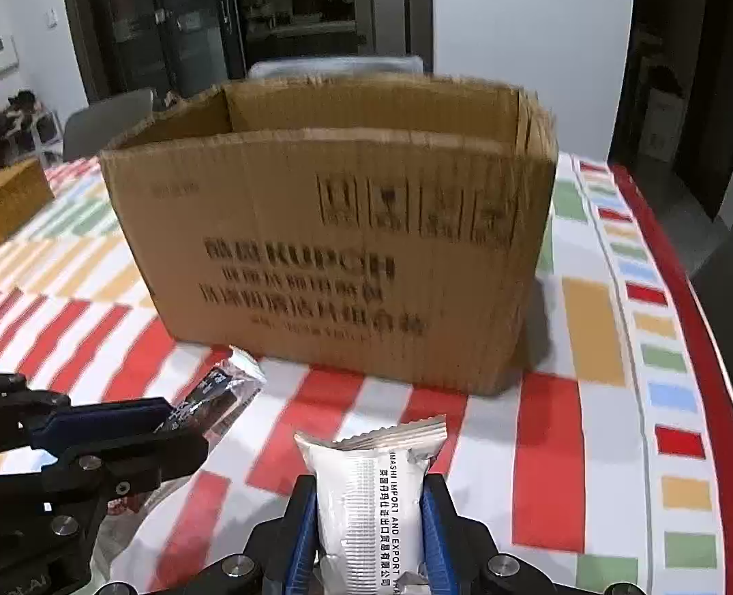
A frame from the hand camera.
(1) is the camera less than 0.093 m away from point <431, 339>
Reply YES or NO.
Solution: NO.
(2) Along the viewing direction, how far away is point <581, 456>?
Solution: 0.203 m.
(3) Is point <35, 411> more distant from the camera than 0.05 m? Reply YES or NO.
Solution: YES.
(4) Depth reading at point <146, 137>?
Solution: 0.228 m.
